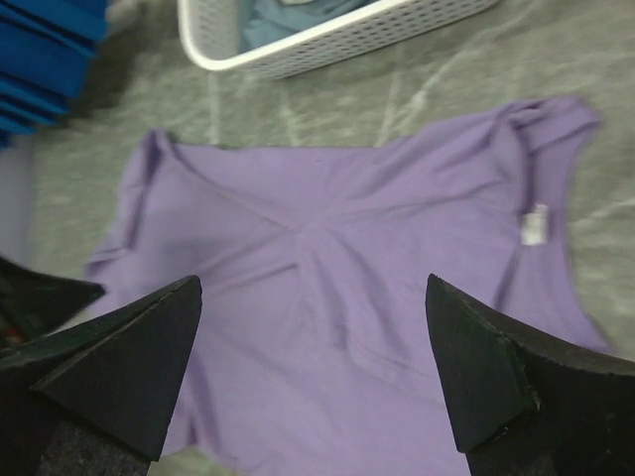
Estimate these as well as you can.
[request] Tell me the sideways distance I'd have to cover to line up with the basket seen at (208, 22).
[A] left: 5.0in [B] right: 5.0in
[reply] [A] left: 5.0in
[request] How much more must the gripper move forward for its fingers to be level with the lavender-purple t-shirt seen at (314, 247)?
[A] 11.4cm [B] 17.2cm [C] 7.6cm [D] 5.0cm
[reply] [B] 17.2cm
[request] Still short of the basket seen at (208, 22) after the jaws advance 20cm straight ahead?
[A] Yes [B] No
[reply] [A] Yes
